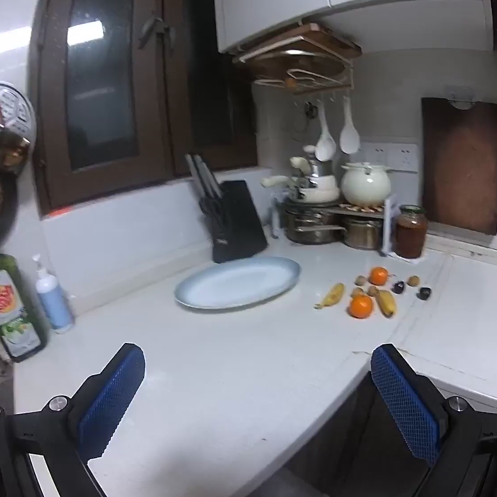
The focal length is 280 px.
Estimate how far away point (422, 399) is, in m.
0.07
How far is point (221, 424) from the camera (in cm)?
30.5
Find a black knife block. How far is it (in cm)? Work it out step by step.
Pixel: (237, 231)
Opposite edges: (207, 225), (257, 215)
Size in the image = √((257 − 207)² + (225 − 215)²) = 51 px
Actual size ≈ 15.2 cm
Distance from the camera = focal length × actual size ÷ size in the image = 280 × 15.2 ÷ 51 = 83.5 cm
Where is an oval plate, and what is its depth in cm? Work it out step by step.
Pixel: (244, 281)
Opposite edges: (174, 295), (300, 272)
Size in the image = √((300 − 174)² + (295 − 272)²) = 128 px
Actual size ≈ 30.3 cm
Distance from the camera = focal length × actual size ÷ size in the image = 280 × 30.3 ÷ 128 = 66.3 cm
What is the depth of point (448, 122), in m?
0.58
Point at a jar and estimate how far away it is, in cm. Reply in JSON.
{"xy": [411, 225], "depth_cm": 67.5}
